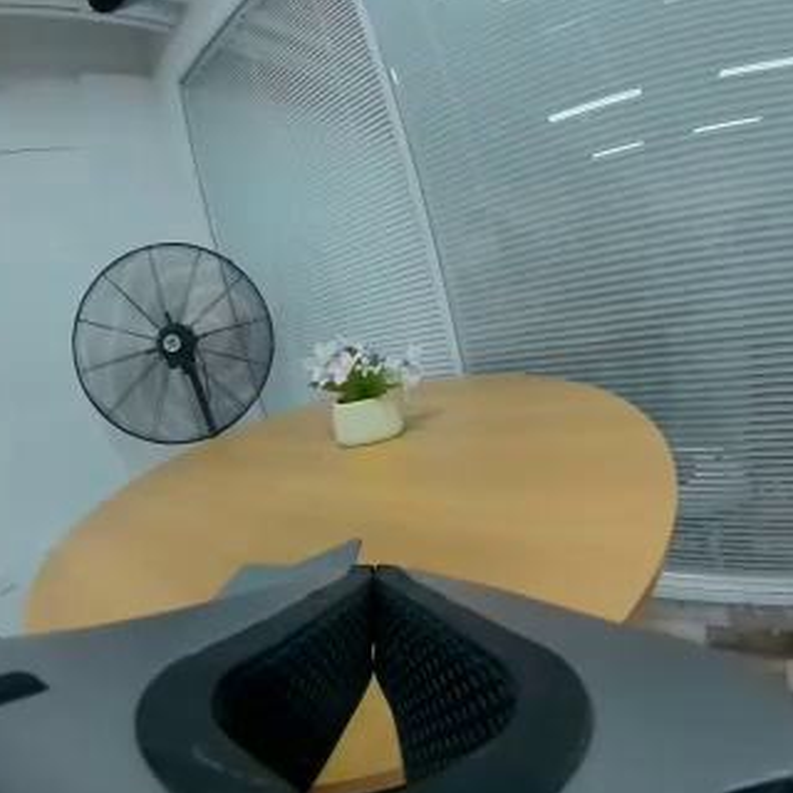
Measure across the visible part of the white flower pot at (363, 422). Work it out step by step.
Actual size ≈ 11.6 cm
Edges: (336, 426), (401, 414)
Size in the image = √((401 - 336)² + (426 - 414)²) = 66 px
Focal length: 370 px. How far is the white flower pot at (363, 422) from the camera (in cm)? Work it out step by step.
Distance = focal length · actual size / size in the image = 370 · 11.6 / 66 = 65.0 cm
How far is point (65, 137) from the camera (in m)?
1.232
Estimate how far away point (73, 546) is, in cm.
47.1
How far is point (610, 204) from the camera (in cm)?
69.7
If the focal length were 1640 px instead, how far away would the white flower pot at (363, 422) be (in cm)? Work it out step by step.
Distance = focal length · actual size / size in the image = 1640 · 11.6 / 66 = 288.2 cm
